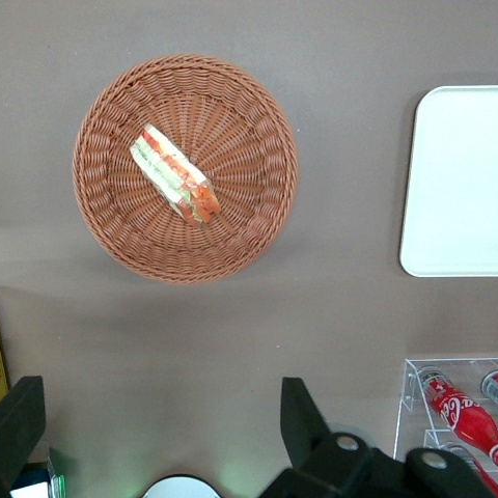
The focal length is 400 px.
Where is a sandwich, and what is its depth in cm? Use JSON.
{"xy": [175, 174], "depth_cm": 46.8}
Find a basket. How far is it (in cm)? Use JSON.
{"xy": [110, 208], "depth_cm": 57.1}
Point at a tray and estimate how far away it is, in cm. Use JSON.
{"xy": [468, 183], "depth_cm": 56.7}
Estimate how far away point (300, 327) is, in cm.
62.8
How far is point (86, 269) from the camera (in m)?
0.615
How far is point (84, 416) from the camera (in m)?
0.677
